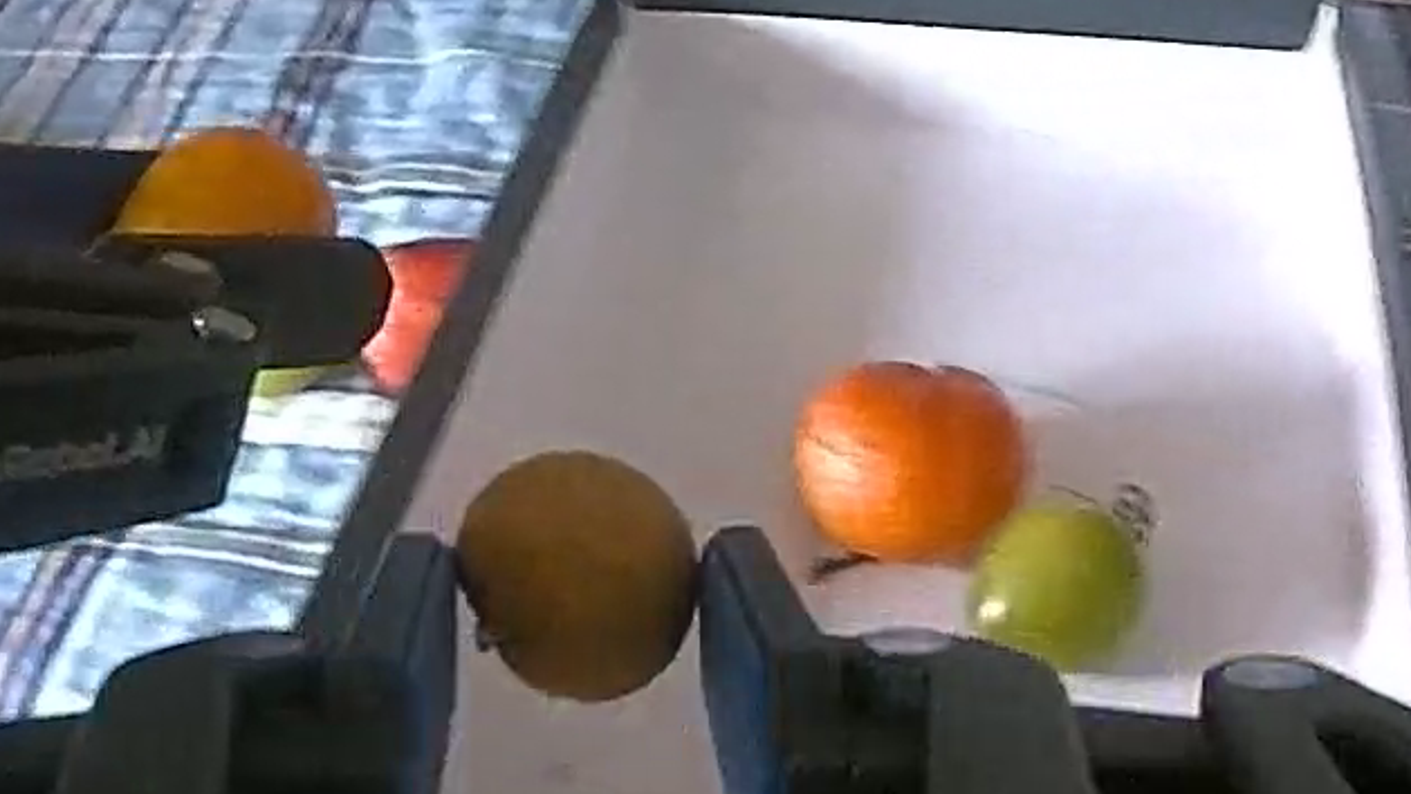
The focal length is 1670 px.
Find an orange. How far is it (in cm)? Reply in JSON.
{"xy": [905, 463], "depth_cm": 27.1}
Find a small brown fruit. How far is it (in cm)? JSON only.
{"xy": [582, 564], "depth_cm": 13.4}
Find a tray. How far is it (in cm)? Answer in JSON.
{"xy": [1093, 189], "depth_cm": 36.2}
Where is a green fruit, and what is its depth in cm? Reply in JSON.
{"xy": [1055, 573], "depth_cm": 25.3}
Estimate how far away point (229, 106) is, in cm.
44.1
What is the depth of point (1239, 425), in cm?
30.4
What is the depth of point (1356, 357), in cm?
31.0
